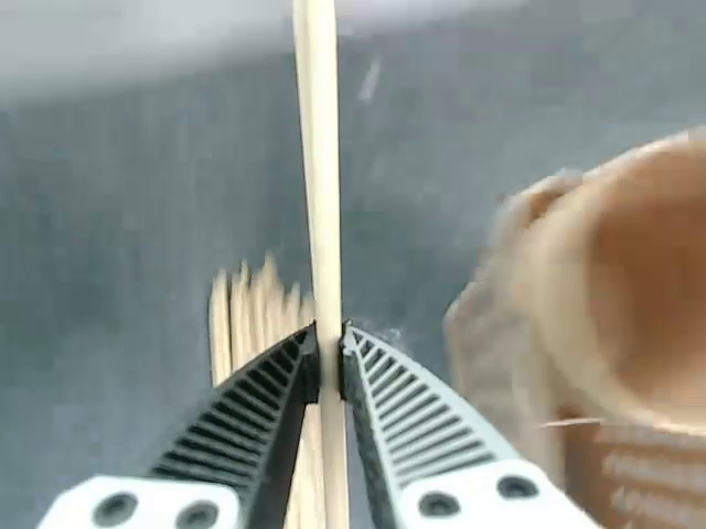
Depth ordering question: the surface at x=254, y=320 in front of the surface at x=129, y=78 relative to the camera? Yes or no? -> Yes
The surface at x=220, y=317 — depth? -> 31.7 centimeters from the camera.
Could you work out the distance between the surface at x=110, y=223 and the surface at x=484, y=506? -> About 33.3 centimeters apart.
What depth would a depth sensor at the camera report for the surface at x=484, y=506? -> Around 7.2 centimeters.
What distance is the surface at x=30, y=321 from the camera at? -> 32.9 centimeters, roughly.
